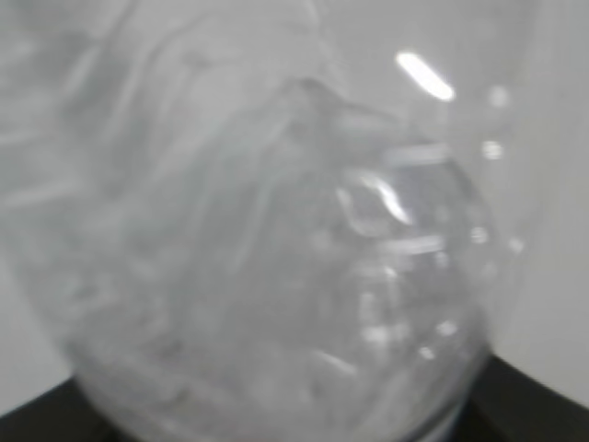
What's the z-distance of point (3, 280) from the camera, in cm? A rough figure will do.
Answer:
The depth is 25 cm.
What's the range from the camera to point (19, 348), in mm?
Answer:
Approximately 250 mm.
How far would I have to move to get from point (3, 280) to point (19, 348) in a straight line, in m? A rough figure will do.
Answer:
My estimate is 0.04 m.
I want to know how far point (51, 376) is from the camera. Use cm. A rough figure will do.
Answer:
The camera is 26 cm from point (51, 376).
